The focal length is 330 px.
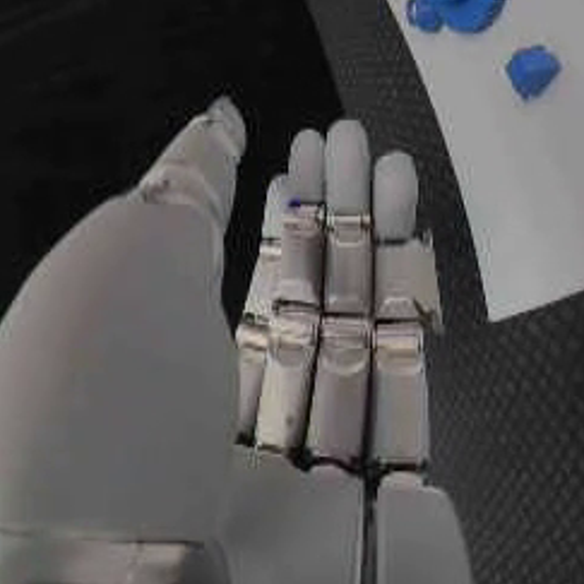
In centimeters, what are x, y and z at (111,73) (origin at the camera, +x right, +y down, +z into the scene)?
(-44.1, -45.6, 67.5)

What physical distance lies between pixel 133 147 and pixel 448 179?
0.645m

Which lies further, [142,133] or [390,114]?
[142,133]

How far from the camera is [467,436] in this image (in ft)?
0.690

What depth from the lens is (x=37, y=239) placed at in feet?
1.900

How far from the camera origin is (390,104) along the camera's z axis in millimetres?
257

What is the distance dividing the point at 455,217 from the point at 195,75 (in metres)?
0.671

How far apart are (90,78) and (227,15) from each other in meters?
0.396

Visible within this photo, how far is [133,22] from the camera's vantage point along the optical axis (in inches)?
27.88

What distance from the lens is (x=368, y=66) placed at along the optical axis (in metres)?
0.275

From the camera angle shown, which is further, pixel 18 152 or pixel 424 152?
pixel 18 152

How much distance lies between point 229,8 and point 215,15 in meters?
0.044

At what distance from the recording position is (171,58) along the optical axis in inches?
26.88

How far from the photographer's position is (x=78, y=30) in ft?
2.339

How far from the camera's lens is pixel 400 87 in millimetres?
242

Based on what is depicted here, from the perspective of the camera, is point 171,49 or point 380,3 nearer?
point 380,3

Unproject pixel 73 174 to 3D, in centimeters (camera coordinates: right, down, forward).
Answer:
(-49.7, -21.9, 62.1)

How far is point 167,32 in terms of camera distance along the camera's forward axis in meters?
0.701

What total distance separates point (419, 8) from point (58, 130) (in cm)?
83.6

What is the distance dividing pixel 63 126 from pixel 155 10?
1.221 feet

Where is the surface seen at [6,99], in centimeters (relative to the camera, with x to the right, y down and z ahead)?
(-83.3, -46.8, 65.3)
